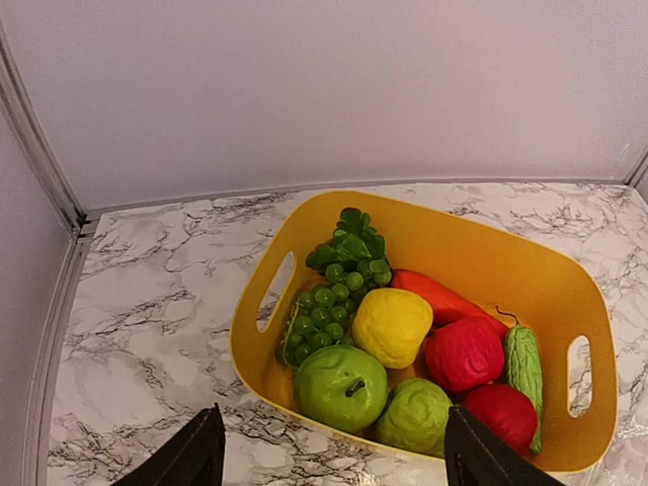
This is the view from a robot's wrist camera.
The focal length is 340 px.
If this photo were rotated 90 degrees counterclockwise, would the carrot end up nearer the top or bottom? top
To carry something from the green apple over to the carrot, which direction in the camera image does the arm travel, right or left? right
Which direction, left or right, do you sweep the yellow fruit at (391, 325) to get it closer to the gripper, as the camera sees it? left
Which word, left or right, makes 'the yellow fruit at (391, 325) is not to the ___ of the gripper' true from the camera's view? left
